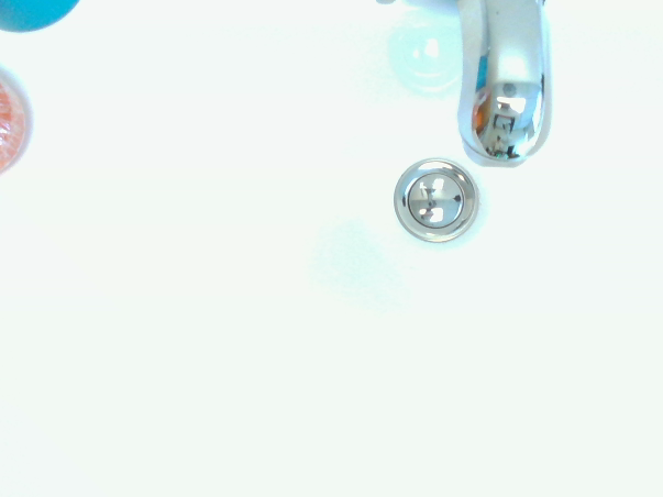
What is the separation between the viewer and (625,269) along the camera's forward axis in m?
0.505

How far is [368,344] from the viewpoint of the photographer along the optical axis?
0.510m

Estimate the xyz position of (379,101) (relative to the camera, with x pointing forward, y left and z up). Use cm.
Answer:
(52.3, -3.8, 11.5)

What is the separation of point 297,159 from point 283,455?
227 millimetres

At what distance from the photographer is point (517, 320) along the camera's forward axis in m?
0.506

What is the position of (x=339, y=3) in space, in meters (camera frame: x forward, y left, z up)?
(0.529, -0.006, 0.194)

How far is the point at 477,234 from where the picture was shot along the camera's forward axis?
51.0cm

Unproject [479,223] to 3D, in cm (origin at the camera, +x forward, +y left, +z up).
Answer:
(51.0, -11.3, 1.9)

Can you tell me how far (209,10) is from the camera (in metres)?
0.531

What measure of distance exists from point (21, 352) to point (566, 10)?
497mm

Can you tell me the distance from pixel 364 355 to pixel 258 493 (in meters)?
0.130

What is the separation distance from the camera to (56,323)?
1.717ft

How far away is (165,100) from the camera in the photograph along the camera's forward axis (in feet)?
1.738

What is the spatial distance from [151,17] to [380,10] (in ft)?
0.599

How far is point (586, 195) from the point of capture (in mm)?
508

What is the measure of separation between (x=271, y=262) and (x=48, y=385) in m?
0.197

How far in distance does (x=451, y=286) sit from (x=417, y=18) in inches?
8.35

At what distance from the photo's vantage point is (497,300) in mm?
507
